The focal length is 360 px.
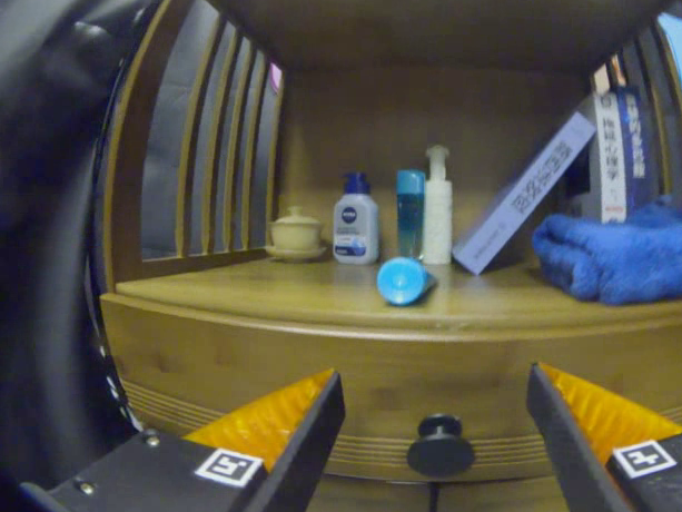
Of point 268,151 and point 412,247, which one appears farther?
point 268,151

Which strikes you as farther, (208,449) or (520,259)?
(520,259)

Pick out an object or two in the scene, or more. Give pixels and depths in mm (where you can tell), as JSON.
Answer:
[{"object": "wooden cabinet", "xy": [159, 355], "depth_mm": 256}, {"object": "blue cap", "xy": [356, 184], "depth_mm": 485}, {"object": "folded blue towel", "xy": [649, 254], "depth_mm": 174}, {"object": "countertop", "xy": [294, 289]}, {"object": "blue capped tube", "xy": [404, 279], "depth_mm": 228}, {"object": "white pump bottle", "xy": [437, 206], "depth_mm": 480}]

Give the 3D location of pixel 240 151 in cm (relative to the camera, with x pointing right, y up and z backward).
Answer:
(-15.1, 16.5, -49.4)

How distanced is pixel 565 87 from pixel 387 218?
407 mm

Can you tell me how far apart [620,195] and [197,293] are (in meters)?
0.445

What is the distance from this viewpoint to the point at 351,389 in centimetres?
21.5

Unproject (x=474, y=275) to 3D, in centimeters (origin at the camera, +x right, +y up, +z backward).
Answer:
(14.3, -2.5, -37.5)

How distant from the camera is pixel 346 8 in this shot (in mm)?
358

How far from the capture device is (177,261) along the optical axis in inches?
14.12

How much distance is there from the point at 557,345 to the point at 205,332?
0.228 m

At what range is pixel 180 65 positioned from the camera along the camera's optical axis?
1.969ft

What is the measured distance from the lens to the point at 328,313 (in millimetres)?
231

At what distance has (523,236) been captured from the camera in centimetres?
50.3

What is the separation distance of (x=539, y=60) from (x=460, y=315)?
1.673 feet

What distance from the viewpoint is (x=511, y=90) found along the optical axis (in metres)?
0.497

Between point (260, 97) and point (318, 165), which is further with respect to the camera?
point (318, 165)

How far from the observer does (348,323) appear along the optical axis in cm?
22.5
